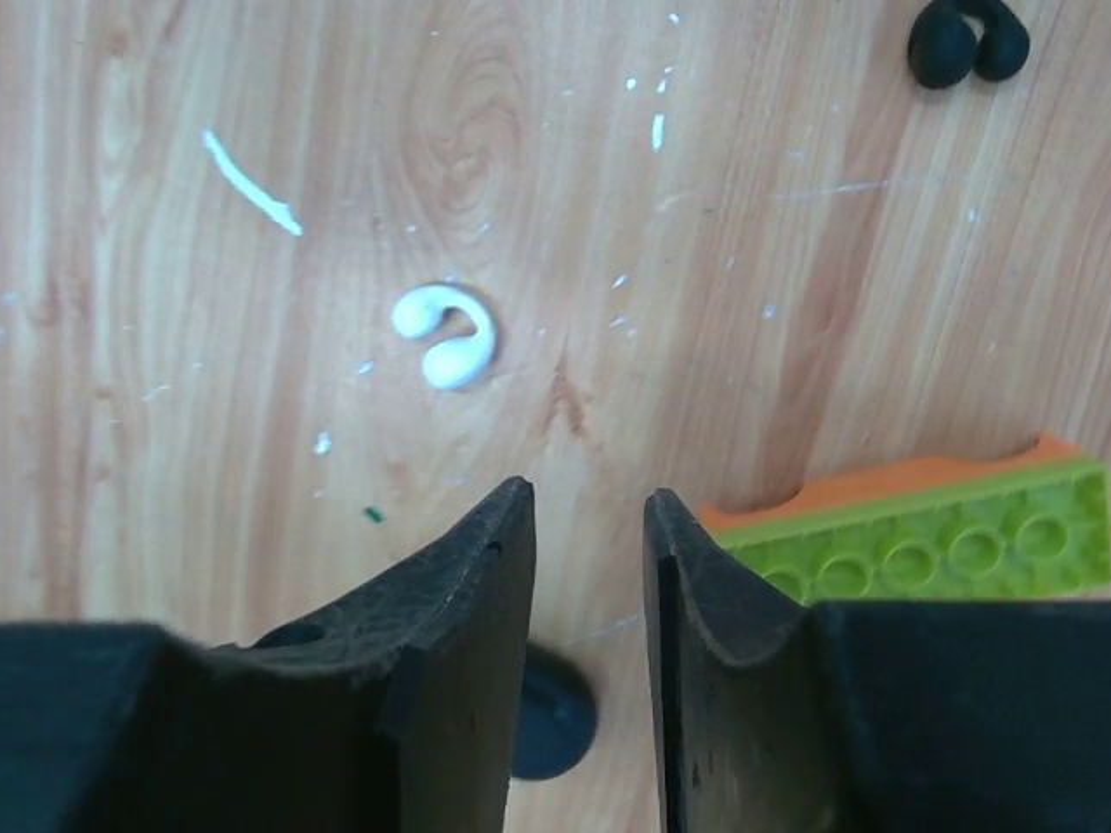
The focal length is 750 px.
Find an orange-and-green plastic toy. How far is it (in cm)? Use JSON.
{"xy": [933, 528], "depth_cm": 18.0}
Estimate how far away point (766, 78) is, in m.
0.184
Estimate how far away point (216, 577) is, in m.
0.224
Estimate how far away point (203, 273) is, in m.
0.200
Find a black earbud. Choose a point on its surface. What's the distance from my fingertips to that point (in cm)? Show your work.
Where the fingertips would meet: pixel (585, 502), depth ≈ 14.9 cm
Black earbud: pixel (946, 52), depth ≈ 17.0 cm
Ahead = object depth − fingertip depth = 17.0 − 14.9 = 2.1 cm
Right of the fingertips ≈ 8.2 cm
Down from the fingertips ≈ -10.1 cm
Straight-line distance = √(ahead² + right² + down²) = √(2.1² + 8.2² + (-10.1)²) = 13.2 cm
